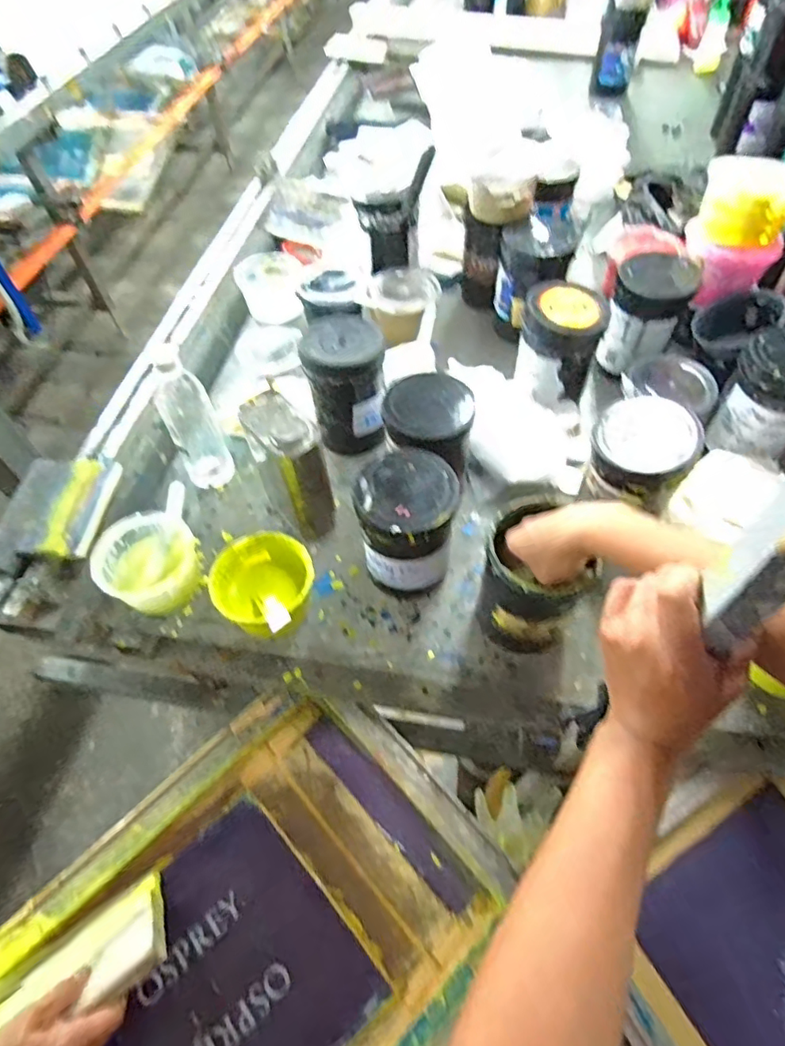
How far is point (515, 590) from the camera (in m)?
0.554
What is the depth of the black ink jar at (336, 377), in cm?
79.2
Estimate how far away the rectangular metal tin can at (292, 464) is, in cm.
70.6
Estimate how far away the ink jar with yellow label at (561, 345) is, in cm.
80.0
